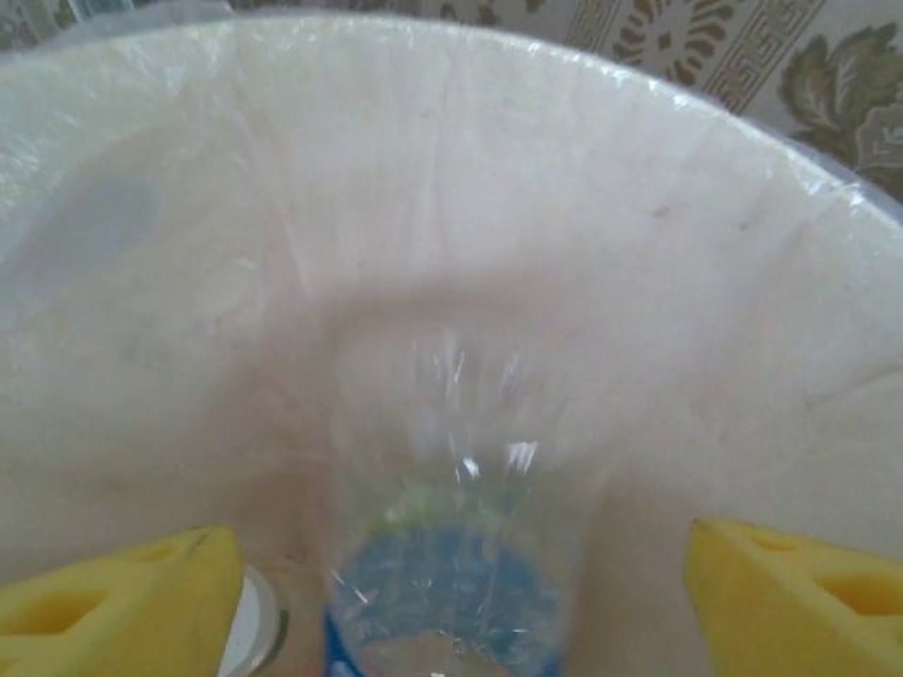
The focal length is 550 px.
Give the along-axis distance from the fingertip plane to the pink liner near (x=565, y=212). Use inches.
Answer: Approximately 3.6in.
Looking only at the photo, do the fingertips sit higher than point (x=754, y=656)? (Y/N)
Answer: Y.
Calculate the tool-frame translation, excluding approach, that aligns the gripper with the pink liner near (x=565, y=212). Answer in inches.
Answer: It's 1.2in right and 1.5in up.
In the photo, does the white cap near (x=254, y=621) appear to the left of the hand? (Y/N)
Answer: Y.
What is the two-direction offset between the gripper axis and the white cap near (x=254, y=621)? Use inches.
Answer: It's 2.7in left and 3.7in down in the gripper's frame.
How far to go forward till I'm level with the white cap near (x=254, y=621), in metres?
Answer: Around 0.058m forward.
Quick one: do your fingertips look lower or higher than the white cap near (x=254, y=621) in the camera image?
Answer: The fingertips are higher in the camera image.
